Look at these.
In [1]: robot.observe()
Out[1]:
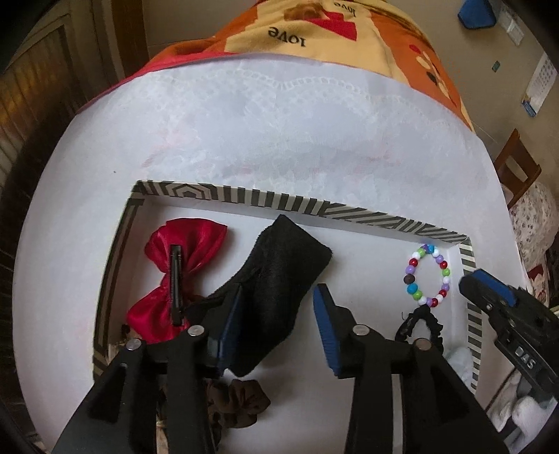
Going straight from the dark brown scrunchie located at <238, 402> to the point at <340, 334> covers 84 mm.
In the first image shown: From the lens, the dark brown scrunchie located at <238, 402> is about 100 mm away.
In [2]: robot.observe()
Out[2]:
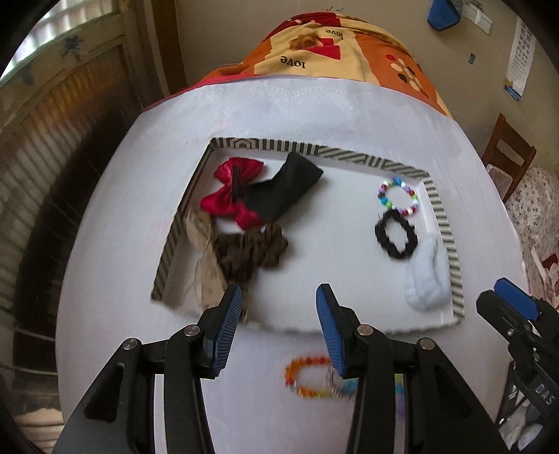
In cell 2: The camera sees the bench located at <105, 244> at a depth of 218 mm.
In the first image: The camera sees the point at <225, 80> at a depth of 183 mm.
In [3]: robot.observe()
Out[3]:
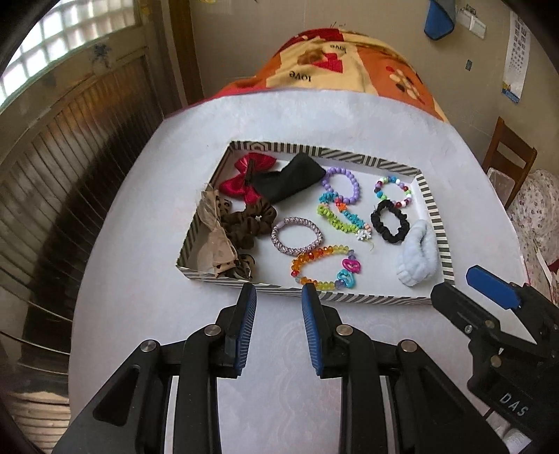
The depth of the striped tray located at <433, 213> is 262 mm.
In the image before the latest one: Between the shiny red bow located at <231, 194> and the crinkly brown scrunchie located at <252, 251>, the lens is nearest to the crinkly brown scrunchie.
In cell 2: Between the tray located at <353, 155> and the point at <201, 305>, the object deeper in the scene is the tray located at <353, 155>.
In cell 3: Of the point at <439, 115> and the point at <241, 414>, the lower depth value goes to the point at <241, 414>.
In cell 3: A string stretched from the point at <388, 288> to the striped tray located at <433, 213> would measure 141 mm.
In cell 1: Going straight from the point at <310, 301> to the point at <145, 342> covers 119 mm.
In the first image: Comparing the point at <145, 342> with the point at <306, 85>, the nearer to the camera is the point at <145, 342>.
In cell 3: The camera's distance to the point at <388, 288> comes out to 234 mm.
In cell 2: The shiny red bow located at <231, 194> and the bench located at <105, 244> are 189 mm apart.
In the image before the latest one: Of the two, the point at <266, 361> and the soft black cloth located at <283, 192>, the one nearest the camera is the point at <266, 361>.
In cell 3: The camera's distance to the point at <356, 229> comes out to 275 mm.
